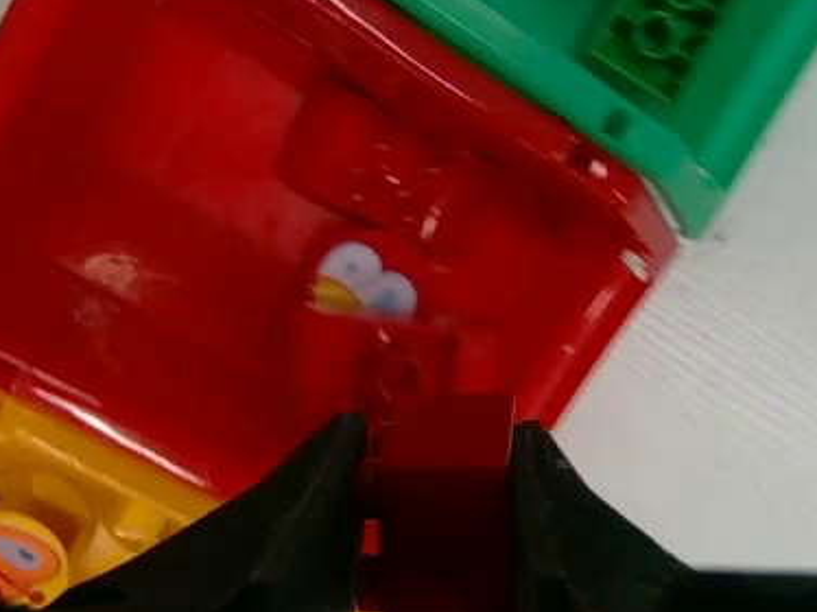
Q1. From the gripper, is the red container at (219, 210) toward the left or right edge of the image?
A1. Left

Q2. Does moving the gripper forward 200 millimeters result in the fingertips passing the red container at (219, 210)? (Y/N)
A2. Y

